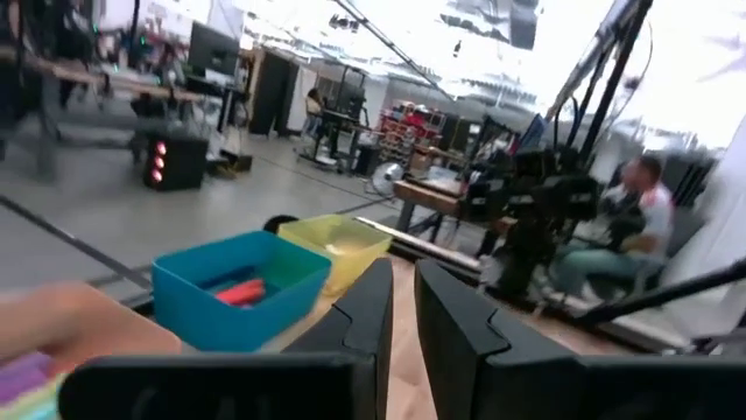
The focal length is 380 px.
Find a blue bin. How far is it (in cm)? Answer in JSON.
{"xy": [218, 327], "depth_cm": 35.4}
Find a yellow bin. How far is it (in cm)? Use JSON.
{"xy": [332, 235], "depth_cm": 72.7}
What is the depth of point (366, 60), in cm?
499.4
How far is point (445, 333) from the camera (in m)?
0.08
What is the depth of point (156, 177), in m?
3.39
